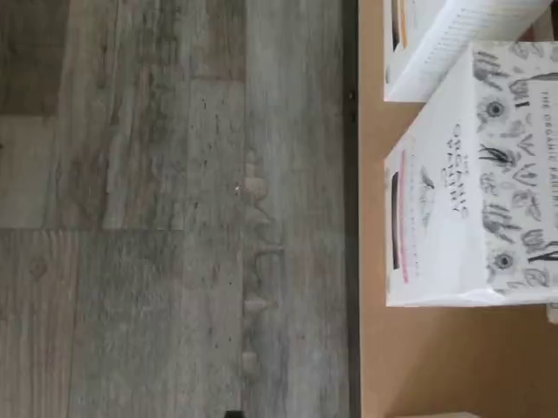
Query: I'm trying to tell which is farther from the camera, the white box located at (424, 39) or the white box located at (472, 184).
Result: white box located at (424, 39)
